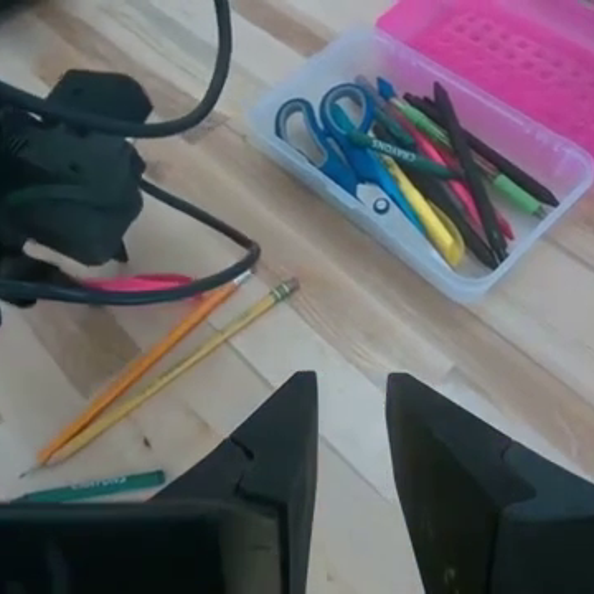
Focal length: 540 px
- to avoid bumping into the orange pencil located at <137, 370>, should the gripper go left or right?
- right
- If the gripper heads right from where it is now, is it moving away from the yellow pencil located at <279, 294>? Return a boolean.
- true
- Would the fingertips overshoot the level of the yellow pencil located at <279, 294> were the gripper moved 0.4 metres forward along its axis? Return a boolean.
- true
